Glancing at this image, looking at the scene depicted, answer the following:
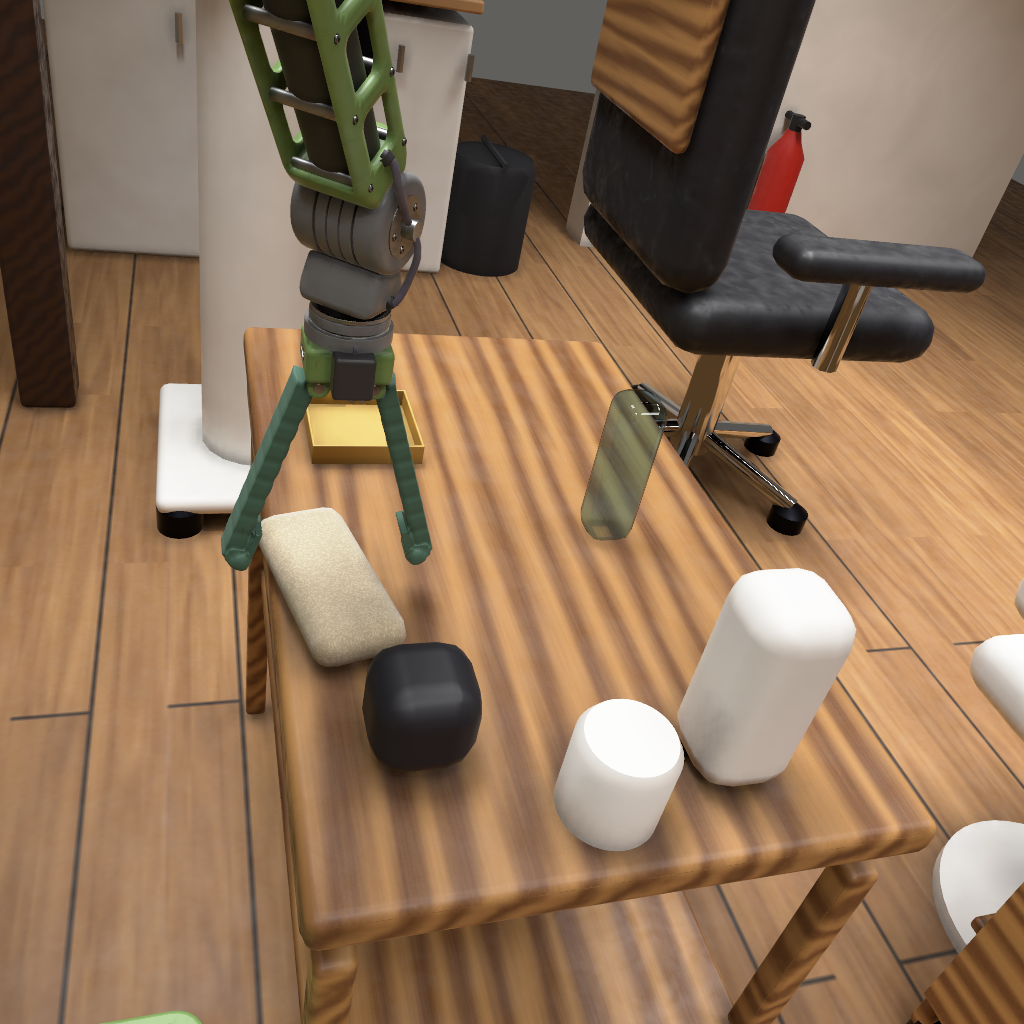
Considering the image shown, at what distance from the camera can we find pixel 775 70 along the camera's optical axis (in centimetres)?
173.8

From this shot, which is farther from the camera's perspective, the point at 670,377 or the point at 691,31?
the point at 670,377

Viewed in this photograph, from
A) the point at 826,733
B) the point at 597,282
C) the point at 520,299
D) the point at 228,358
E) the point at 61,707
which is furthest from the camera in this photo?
the point at 597,282

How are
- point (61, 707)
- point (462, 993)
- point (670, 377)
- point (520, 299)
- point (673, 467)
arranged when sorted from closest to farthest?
point (462, 993)
point (673, 467)
point (61, 707)
point (670, 377)
point (520, 299)

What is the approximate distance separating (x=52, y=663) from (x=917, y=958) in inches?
64.29

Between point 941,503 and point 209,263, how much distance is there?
2.195 metres

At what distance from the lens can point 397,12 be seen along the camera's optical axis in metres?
2.968

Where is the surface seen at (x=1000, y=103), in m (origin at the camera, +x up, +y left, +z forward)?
(1.827, -2.184, 4.171)

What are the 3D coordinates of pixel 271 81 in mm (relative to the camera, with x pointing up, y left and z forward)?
(266, 149, 577)

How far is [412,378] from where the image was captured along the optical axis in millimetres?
1274

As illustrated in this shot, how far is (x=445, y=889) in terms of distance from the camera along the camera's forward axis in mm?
682

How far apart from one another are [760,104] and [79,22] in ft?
6.872

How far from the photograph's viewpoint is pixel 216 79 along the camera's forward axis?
5.605 feet

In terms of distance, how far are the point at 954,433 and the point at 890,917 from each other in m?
2.078

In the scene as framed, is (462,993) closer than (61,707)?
Yes

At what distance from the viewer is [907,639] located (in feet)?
7.484

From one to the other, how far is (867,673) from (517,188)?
216.9 cm

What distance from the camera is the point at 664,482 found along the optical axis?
3.871ft

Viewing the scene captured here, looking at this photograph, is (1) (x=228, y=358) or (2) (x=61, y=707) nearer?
(2) (x=61, y=707)

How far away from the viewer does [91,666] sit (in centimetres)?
176.3

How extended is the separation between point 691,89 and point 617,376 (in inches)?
29.25

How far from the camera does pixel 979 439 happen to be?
10.656ft

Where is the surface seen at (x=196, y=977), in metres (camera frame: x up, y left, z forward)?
(-0.674, 0.457, 1.351)
